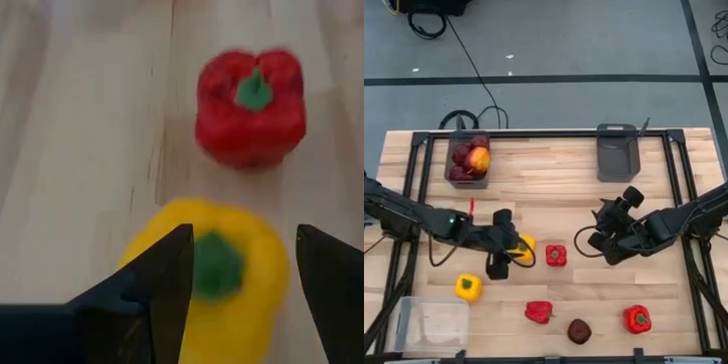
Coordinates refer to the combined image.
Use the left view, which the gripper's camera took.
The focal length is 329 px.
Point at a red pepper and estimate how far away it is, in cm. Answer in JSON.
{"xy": [250, 104], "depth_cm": 17.3}
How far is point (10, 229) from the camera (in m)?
0.220
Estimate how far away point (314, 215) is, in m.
0.215
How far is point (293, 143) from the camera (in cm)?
17.5
